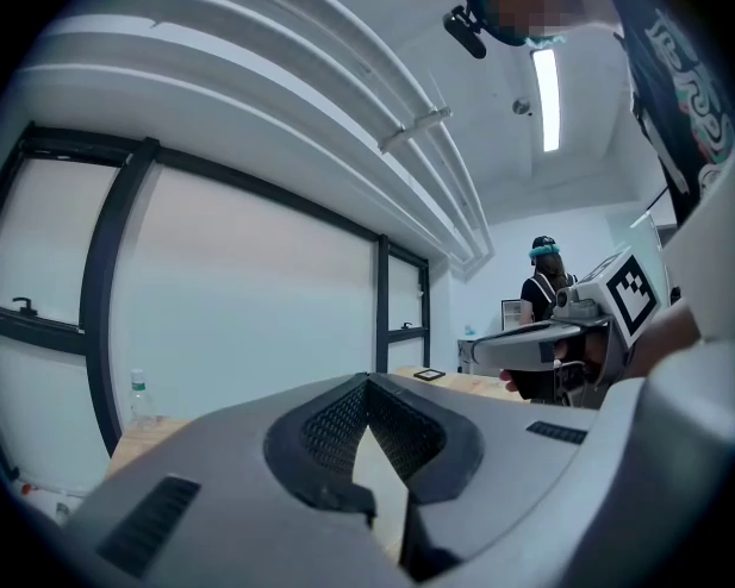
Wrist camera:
How do pixel (x=323, y=232) and pixel (x=487, y=205) compare, which is closer to the camera?

Pixel (x=323, y=232)

Pixel (x=412, y=147) or pixel (x=450, y=344): which one is nearer the camera?

Pixel (x=412, y=147)

What distance is pixel (x=469, y=266) from the camera at? Roughly is fine. Spell it out.

Two hundred seventy-four centimetres

